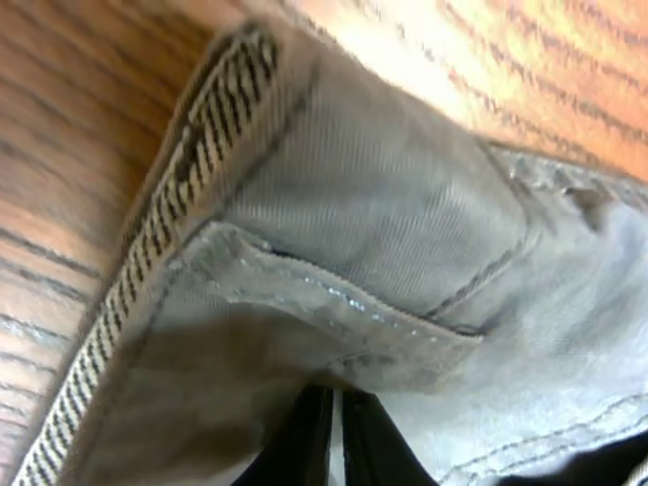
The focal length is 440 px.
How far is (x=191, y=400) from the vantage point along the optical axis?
0.087 meters

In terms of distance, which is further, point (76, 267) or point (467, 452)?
point (467, 452)

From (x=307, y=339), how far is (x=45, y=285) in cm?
4.8

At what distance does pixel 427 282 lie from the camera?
0.285ft

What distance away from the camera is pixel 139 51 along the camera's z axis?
0.069 m

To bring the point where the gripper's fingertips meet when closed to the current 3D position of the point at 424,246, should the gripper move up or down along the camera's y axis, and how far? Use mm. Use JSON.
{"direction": "up", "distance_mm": 33}

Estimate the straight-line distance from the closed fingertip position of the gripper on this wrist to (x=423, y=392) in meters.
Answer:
0.022

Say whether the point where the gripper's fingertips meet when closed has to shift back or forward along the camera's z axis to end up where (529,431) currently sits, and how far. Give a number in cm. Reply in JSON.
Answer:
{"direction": "forward", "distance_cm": 2.1}

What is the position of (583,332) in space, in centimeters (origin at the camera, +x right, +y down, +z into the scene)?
(6.4, 2.2, 10.4)

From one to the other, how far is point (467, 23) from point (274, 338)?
0.070 metres

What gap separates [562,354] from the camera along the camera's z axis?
0.106 m

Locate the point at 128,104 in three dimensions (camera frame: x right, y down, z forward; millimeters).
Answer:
(-31, -22, 71)

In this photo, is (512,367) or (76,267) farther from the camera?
(512,367)

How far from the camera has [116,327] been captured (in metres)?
0.079

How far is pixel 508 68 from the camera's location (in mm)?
86

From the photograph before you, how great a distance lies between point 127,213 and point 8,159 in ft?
0.062

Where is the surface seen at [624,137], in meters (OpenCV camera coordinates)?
(0.071, -0.025, 0.100)

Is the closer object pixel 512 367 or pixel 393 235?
pixel 393 235

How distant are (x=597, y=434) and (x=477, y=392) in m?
0.049

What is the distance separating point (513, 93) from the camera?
0.089m

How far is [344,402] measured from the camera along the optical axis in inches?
3.42

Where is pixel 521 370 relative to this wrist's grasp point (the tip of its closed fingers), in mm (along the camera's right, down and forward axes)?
(46, -3, 10)

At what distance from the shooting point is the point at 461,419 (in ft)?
0.356
